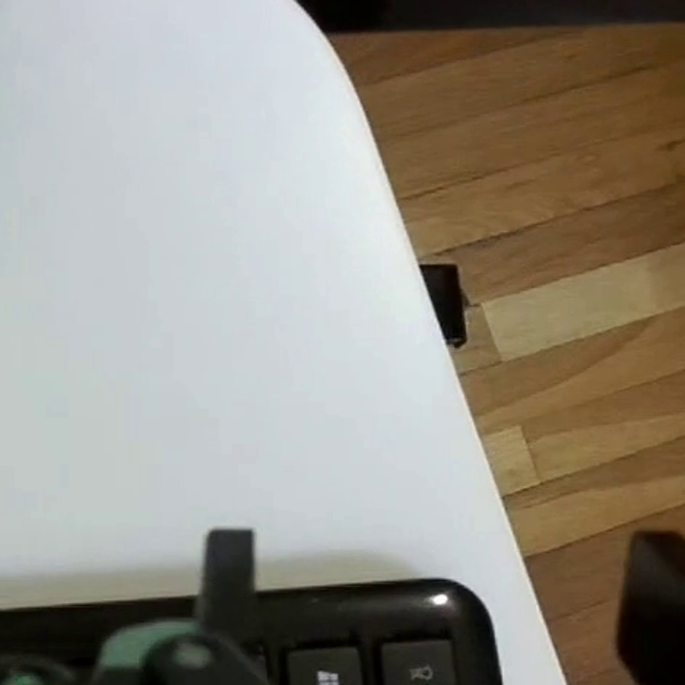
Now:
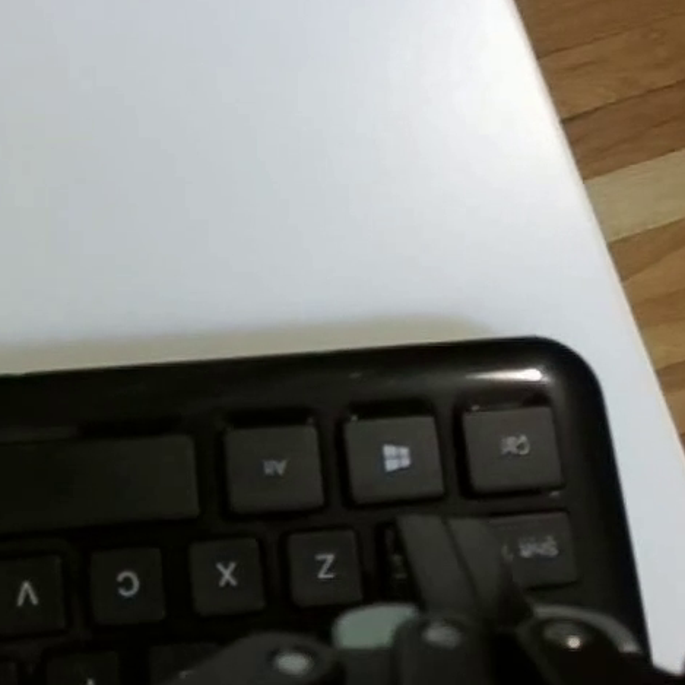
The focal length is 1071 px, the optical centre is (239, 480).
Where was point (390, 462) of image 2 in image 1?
out of view
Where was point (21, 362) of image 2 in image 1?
[27, 591]
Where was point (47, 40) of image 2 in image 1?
[54, 324]
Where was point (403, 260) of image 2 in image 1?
[337, 508]
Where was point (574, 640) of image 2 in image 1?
on the gripper
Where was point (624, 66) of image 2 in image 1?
[560, 186]
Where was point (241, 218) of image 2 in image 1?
[208, 472]
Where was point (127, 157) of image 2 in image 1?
[117, 421]
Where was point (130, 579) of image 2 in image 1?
out of view
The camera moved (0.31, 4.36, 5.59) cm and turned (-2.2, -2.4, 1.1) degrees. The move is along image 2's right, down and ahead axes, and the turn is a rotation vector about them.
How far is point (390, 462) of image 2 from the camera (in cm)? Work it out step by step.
In image 1: out of view, so can't triangulate
Estimated depth ≈ 20.9 cm
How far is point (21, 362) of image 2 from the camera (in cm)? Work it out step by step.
In image 1: (27, 591)
Lens distortion: small
Without the rotation = (27, 591) rotated by (2.2, 2.4, -1.1) degrees = (76, 552)
Disparity in y = 552 - 362 = 190 px
Pixels from centre = 552 - 480 = 72 px
Depth = (focal length * move down - pixels from centre * move ahead) / disparity = (1071 * 4.36 - 72 * 5.59) / 190 = (4669.56 - 402.48) / 190 = 4267.08 / 190 = 22.5 cm
